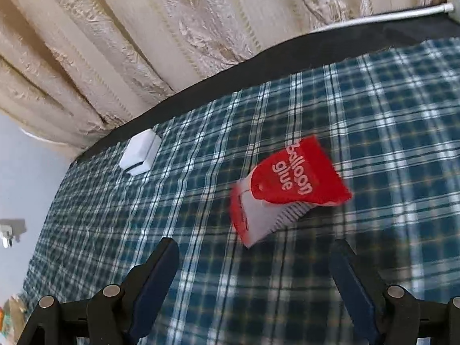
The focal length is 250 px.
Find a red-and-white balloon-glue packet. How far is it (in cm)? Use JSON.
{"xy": [297, 179], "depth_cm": 14.8}
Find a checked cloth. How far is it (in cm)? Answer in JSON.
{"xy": [448, 140], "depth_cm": 12.8}
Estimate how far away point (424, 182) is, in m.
0.125
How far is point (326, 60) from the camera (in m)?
0.242
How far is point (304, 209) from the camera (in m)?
0.151
